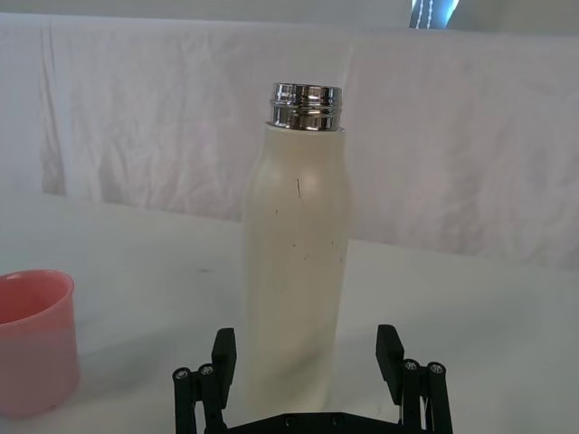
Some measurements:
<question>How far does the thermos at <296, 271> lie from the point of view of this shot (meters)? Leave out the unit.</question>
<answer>0.190</answer>
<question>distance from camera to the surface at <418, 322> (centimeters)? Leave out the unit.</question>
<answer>37.3</answer>
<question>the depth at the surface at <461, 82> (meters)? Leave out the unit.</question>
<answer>0.510</answer>
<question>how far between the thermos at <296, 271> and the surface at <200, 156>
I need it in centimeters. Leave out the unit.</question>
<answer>49.7</answer>
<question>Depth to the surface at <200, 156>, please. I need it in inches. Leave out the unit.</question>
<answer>25.0</answer>
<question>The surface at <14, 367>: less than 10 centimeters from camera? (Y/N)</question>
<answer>N</answer>
